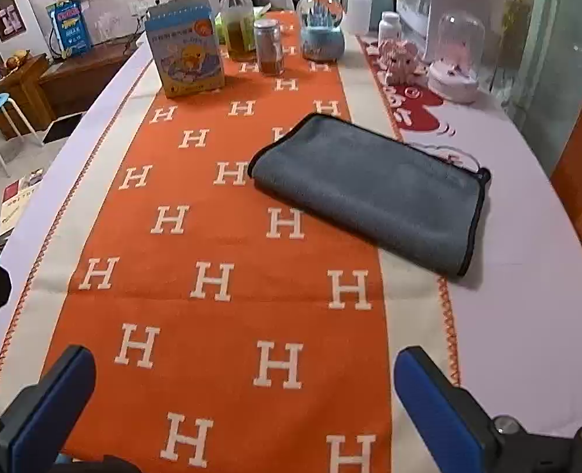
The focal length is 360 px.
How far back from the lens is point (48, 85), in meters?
1.943 m
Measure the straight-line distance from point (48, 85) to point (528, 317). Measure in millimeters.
2813 mm
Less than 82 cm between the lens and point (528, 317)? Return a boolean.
true
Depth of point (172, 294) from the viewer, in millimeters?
378 mm
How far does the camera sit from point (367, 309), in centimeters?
36.0 cm
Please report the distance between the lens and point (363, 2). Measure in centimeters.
75.2 cm
